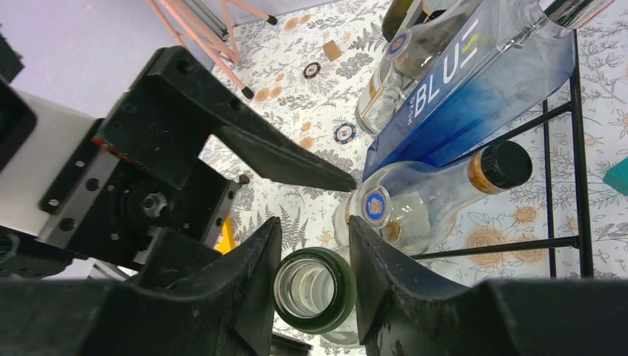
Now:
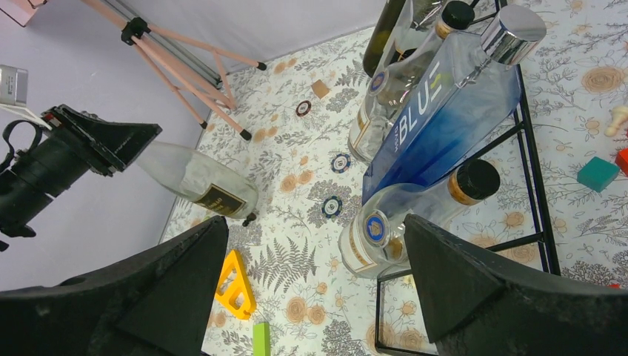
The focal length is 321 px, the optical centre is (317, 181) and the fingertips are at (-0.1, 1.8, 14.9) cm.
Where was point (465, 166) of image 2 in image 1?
[493, 147]
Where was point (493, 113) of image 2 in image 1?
[534, 88]
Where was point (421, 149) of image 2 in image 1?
[435, 127]
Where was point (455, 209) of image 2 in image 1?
[470, 197]
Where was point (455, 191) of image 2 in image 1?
[475, 175]
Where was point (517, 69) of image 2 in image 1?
[573, 36]
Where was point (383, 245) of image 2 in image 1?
[381, 225]
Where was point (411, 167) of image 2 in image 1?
[421, 146]
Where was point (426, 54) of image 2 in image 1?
[457, 17]
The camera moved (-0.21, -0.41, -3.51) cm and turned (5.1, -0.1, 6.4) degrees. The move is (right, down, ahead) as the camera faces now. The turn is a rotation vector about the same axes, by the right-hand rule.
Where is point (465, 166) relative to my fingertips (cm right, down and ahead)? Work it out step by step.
Same point in image 1: (493, 147)
Lens distortion: small
Without the rotation = (493, 147) rotated by (-5.1, 0.1, -6.4) degrees = (489, 156)
Disparity in x = 489 - 465 = 24 px
Pixels from centre = 489 - 317 = 172 px
Depth = (focal length × move right - pixels from centre × move ahead) / disparity = (321 × (-0.21) - 172 × (-3.51)) / 24 = (-67.41 - (-603.72)) / 24 = 536.31 / 24 = 22.3 cm
Right of the camera = (x - centre x) × depth / focal length = (465 - 317) × 22.3 / 321 = 10.3 cm
Down from the camera = (y - centre y) × depth / focal length = (166 - 181) × 22.3 / 321 = -1.0 cm
From the fingertips = (right, down, depth) - fingertips = (10.3, -1.0, 22.3) - (-0.1, 1.8, 14.9) = (10.4, -2.8, 7.4) cm
If I closed now, would that point be between the fingertips? no
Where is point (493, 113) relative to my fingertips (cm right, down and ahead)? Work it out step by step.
Same point in image 1: (534, 88)
Lens distortion: small
Without the rotation = (534, 88) rotated by (-5.1, 0.1, -6.4) degrees = (520, 95)
Disparity in x = 520 - 493 = 27 px
Pixels from centre = 520 - 317 = 203 px
Depth = (focal length × move right - pixels from centre × move ahead) / disparity = (321 × (-0.21) - 203 × (-3.51)) / 27 = (-67.41 - (-712.53)) / 27 = 645.12 / 27 = 23.9 cm
Right of the camera ≈ 13.3 cm
Down from the camera ≈ -5.1 cm
From the fingertips = (right, down, depth) - fingertips = (13.3, -5.1, 23.9) - (-0.1, 1.8, 14.9) = (13.4, -6.9, 9.0) cm
If I closed now, would that point be between the fingertips? no
